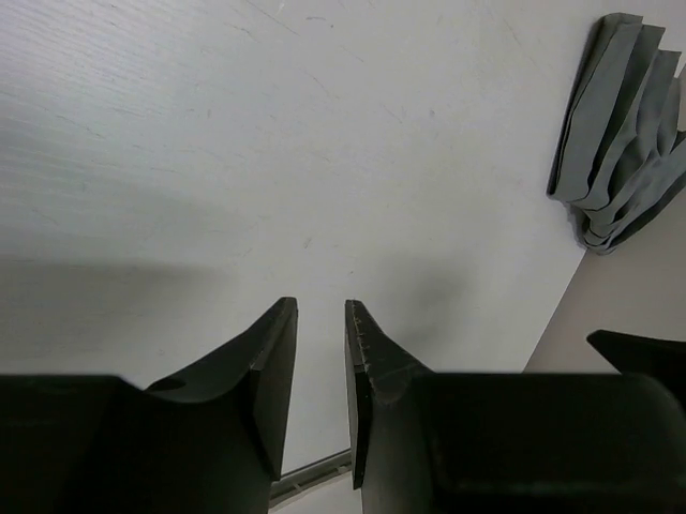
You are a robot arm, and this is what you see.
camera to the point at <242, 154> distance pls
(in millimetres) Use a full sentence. The point at <242, 154> lies at roughly 199 mm from the camera.
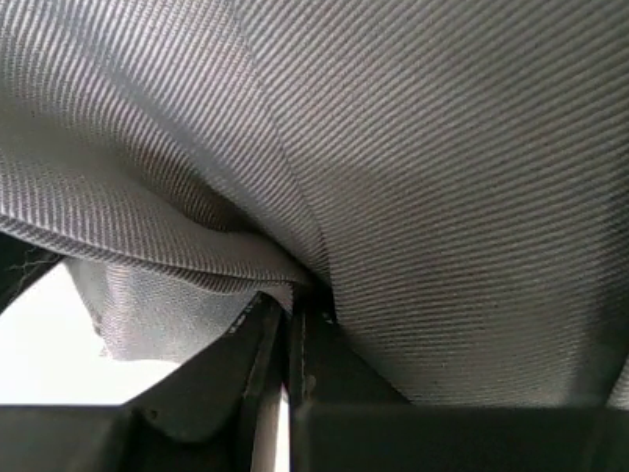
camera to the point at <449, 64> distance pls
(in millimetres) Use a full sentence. The point at <449, 64> lies at roughly 101 mm from the camera.
